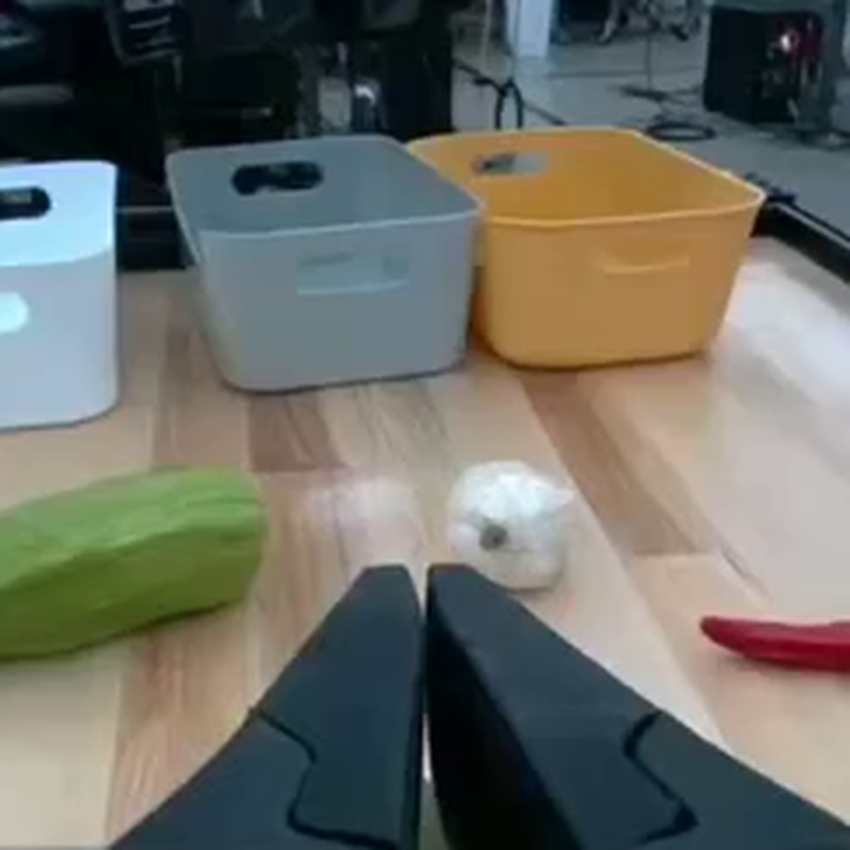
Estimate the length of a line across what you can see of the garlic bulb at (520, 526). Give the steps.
Actual span ≈ 3.8 cm
Edge pixels: (450, 513), (563, 534)
Span in the image = √((563 − 450)² + (534 − 513)²) = 115 px
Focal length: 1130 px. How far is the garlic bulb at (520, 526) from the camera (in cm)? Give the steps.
Distance = focal length × actual span / span in the image = 1130 × 3.8 / 115 = 37.3 cm
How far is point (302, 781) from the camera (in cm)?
6.4
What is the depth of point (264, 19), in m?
0.506
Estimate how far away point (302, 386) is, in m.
0.549
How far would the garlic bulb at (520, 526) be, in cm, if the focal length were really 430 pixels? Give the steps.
Distance = focal length × actual span / span in the image = 430 × 3.8 / 115 = 14.2 cm
